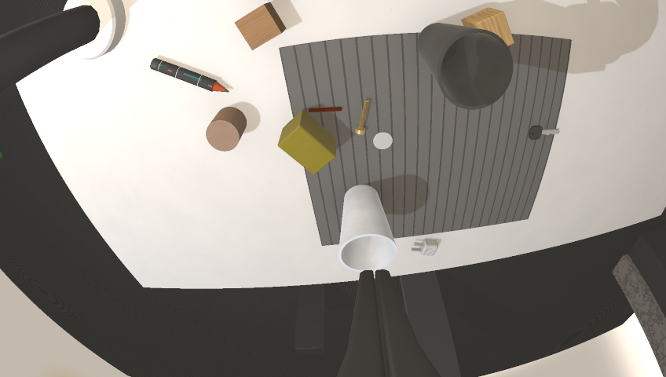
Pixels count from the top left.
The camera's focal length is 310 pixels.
The bolt at pixel column 363, row 118 and the cup at pixel column 466, row 64: which one is nearer to the camera? Reply in plain English.
Checking the bolt at pixel column 363, row 118 against the cup at pixel column 466, row 64, the one with less depth is the cup.
What's the distance from my viewpoint to the spot at column 470, row 266? Reply in plain English.
The scene depth at the spot at column 470, row 266 is 1819 millimeters.
Not the pixel distance, the real one: how far is the coin at pixel column 382, row 140 from the bolt at pixel column 363, row 118? Reply in plain English.
The real-world distance between the coin at pixel column 382, row 140 and the bolt at pixel column 363, row 118 is approximately 40 millimeters.
